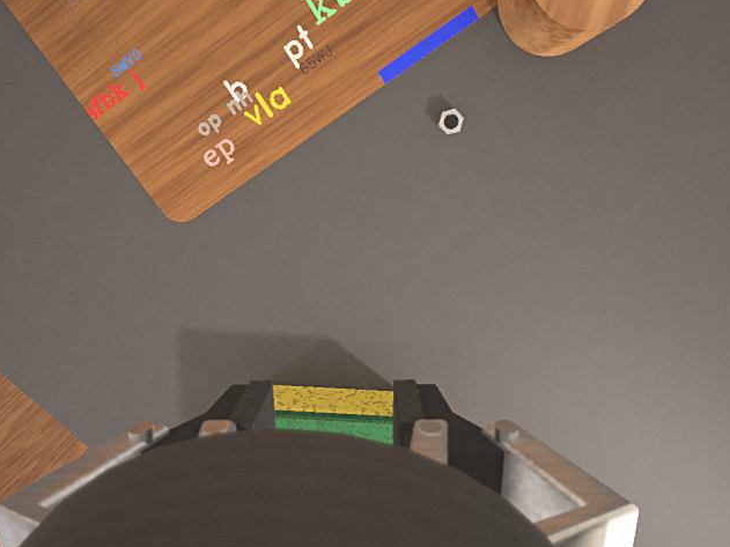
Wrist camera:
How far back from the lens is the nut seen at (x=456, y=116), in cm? 18.6
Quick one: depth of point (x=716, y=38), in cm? 18.1
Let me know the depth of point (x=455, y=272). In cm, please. 20.7
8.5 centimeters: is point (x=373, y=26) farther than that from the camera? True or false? true
